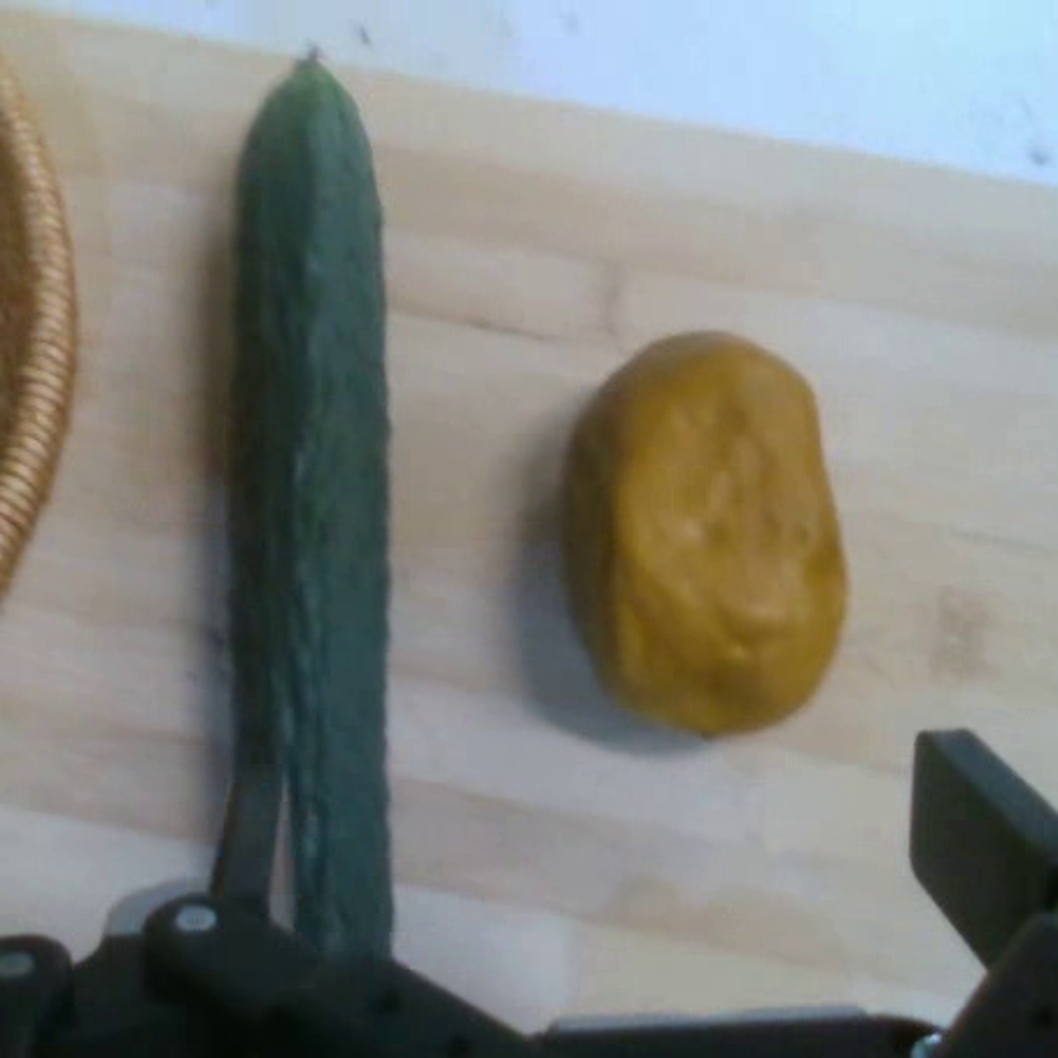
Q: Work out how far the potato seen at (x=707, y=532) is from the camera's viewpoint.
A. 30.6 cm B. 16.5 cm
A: A
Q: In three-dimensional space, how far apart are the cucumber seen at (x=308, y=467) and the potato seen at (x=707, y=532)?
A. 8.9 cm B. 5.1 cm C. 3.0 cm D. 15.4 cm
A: A
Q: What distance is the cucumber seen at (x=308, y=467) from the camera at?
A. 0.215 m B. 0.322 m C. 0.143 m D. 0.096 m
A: B
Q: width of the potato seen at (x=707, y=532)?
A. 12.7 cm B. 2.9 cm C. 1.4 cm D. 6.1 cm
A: D
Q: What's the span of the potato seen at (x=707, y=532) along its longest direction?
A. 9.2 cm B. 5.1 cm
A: A
